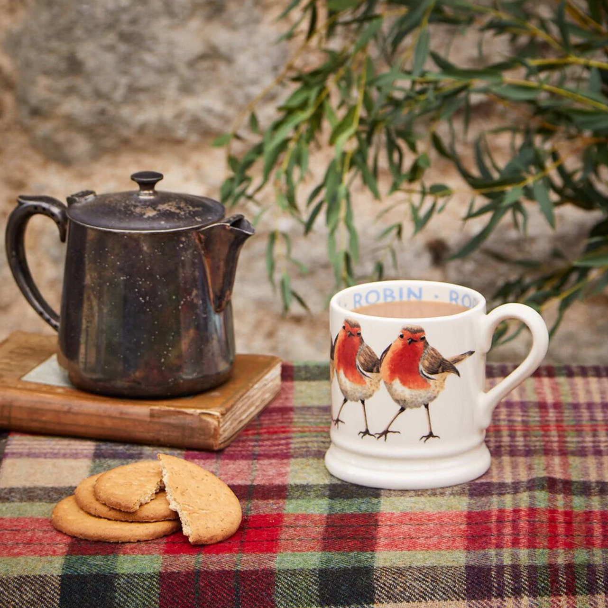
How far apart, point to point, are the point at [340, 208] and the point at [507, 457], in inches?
9.9 in
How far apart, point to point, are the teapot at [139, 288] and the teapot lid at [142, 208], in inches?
2.1 in
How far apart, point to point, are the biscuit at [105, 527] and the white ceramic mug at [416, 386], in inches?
8.0 in
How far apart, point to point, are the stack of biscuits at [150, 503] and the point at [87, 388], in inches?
5.9 in
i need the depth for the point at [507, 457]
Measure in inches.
36.4 in
